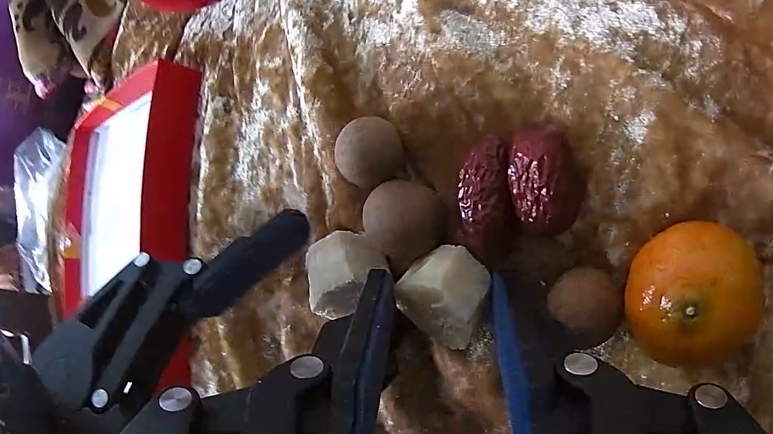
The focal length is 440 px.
[request] which way does the larger orange at (692, 295) need to move to get to the brown fruit at (544, 178)? left or right?
[reply] left
[request] Can you confirm whether the brown fruit at (544, 178) is narrower than 0.32 inches? True or false?
[reply] False.
[request] The direction from the larger orange at (692, 295) to the brown fruit at (544, 178) in the image: down or up?
[reply] up
